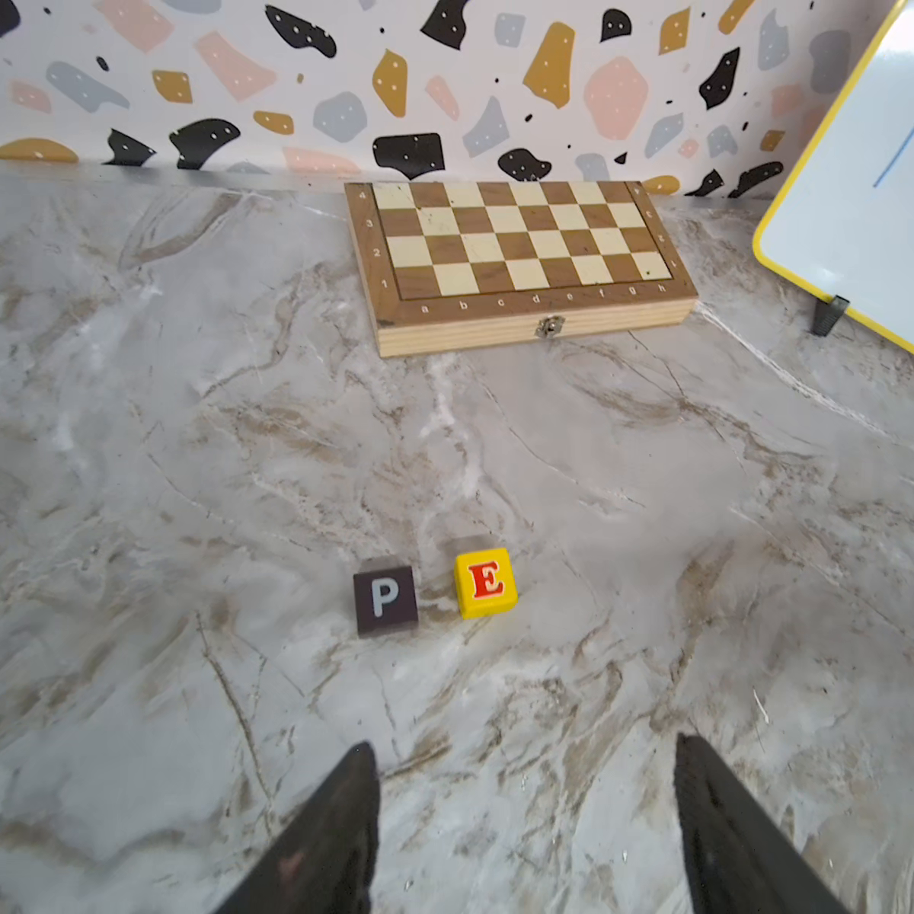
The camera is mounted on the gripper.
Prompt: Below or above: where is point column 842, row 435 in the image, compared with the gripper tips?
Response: above

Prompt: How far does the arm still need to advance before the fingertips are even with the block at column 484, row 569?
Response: 6.4 in

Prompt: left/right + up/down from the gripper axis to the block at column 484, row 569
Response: 1.0 in to the left; 3.1 in down

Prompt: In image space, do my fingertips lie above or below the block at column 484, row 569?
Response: below

